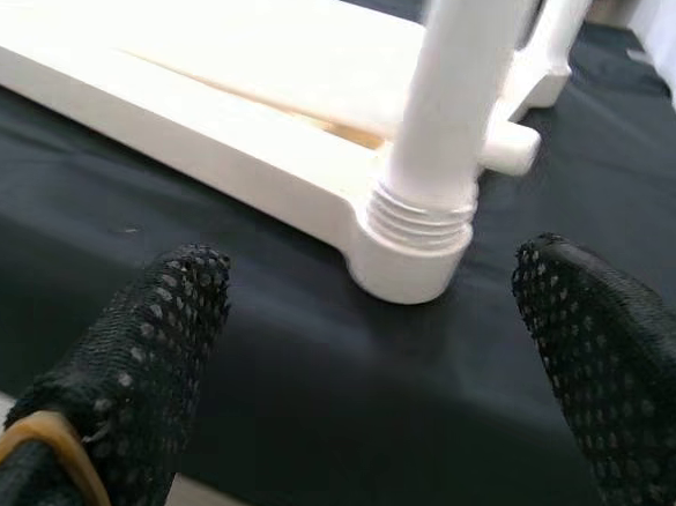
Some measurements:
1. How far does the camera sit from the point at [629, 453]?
Approximately 6.6 cm.
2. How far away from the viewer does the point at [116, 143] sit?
Depth: 29.5 cm.
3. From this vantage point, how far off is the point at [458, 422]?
Its depth is about 19.6 cm.
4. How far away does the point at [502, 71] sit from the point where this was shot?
Depth: 17.2 cm.
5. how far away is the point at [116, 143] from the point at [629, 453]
I get 30.8 cm.
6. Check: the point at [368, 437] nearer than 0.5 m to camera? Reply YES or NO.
YES
